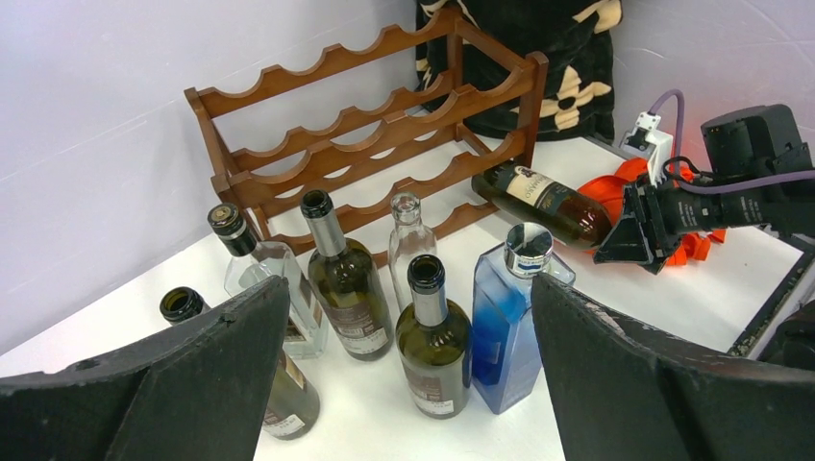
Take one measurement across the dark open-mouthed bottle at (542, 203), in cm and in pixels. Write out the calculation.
Actual size ≈ 19.7 cm
Edge pixels: (482, 174), (605, 235)
Size in pixels = √((605 - 482)² + (235 - 174)²) = 137 px
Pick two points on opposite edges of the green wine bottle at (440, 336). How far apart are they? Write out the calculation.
Actual size ≈ 7.0 cm
Edge pixels: (397, 336), (471, 336)
Size in pixels = 471 - 397 = 74 px
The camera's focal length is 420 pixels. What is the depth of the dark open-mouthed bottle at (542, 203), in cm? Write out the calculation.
Depth = focal length · actual size / size in pixels = 420 · 19.7 / 137 = 60.4 cm
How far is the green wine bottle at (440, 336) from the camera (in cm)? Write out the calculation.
Depth = focal length · actual size / size in pixels = 420 · 7.0 / 74 = 39.7 cm
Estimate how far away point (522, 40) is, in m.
0.607
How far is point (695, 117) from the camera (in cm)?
70.6
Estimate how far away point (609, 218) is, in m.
0.567
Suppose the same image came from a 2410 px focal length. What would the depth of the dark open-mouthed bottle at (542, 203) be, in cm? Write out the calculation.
Depth = focal length · actual size / size in pixels = 2410 · 19.7 / 137 = 346.5 cm
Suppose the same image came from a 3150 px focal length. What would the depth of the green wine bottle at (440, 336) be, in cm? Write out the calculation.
Depth = focal length · actual size / size in pixels = 3150 · 7.0 / 74 = 298.0 cm
